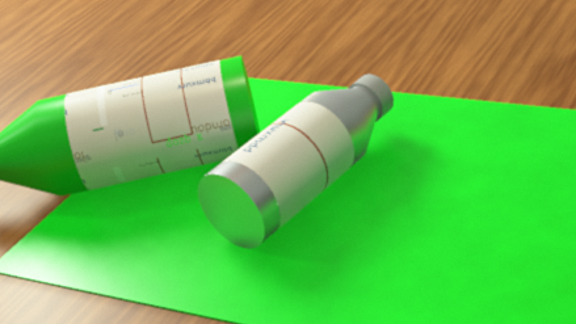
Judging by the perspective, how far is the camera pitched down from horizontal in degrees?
31
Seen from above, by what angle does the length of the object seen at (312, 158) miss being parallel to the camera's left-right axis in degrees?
50
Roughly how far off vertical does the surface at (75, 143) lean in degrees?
27
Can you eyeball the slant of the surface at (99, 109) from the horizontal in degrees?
29
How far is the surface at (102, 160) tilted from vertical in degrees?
0
